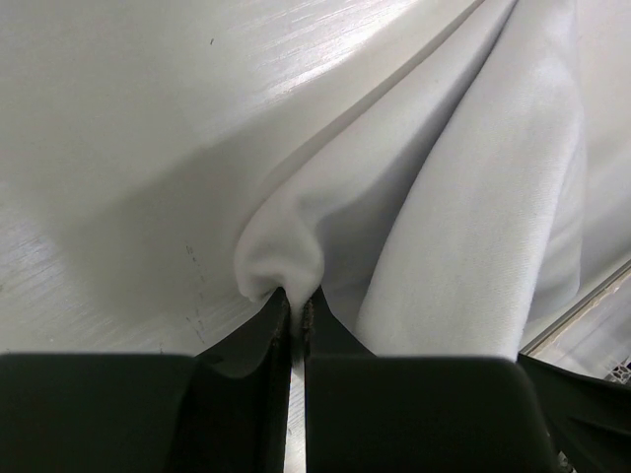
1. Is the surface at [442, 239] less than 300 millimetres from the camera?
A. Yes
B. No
A
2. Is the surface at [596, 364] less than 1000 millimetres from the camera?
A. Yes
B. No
A
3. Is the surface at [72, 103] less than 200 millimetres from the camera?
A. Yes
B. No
A
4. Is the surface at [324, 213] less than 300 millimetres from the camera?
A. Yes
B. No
A
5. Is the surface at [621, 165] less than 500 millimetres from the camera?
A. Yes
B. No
A
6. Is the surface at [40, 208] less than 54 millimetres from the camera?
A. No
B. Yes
A
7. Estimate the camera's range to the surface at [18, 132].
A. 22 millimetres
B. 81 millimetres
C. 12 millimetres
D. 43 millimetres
B
